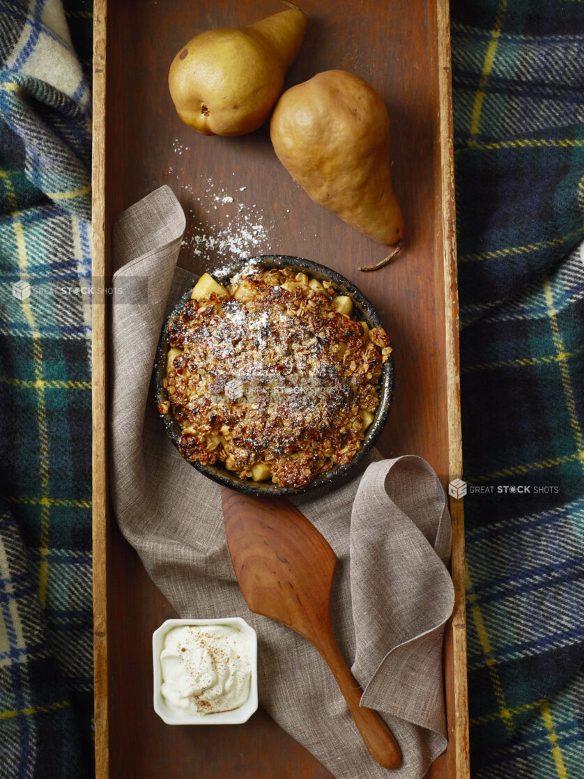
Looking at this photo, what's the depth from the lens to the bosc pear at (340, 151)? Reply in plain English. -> Approximately 66.7 centimetres.
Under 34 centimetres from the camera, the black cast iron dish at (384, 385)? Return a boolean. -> False
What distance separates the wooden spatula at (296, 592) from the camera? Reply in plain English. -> I'd say 68.4 centimetres.
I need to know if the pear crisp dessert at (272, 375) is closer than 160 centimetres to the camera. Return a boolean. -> True
